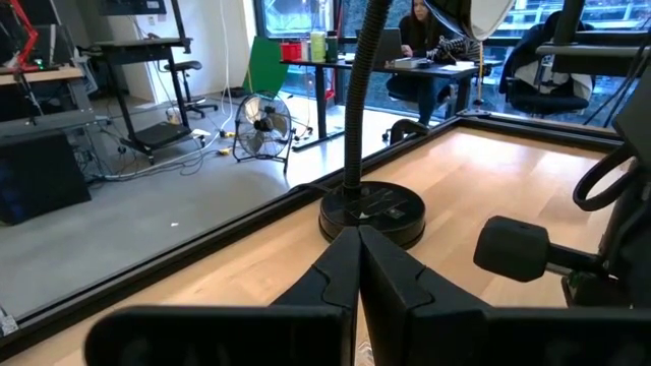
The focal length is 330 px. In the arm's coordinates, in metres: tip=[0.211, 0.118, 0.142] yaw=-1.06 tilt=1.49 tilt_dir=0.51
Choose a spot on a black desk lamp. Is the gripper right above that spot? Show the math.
Black desk lamp: pixel (380, 204)
Spot straight below the gripper: below the picture
Error right in the picture: about 0.051 m
Error up in the picture: about 0.251 m
Picture right, in the arm's axes = (cos(yaw), sin(yaw)) = (cos(-1.06), sin(-1.06)) = (0.489, -0.872)
Picture up, in the arm's axes = (-sin(yaw), cos(yaw)) = (0.872, 0.489)
Move = error right * picture right + error up * picture up = 0.051 * (0.489, -0.872) + 0.251 * (0.872, 0.489) = (0.244, 0.078) m
Goal = tip + move = (0.211, 0.118) + (0.244, 0.078) = (0.455, 0.196) m
Length of the move = sqrt(0.244^2 + 0.078^2) = 0.256 m
Lined up (within 0.02 m)? 0.256 >= 0.02, so no
